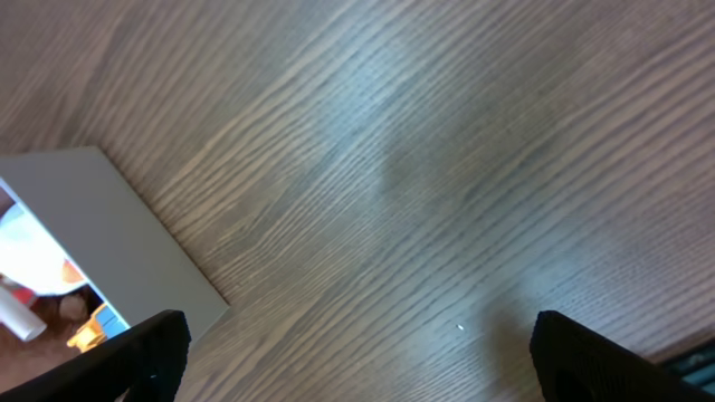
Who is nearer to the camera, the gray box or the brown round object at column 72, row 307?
gray box
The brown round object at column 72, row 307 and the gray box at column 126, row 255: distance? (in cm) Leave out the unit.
11.0
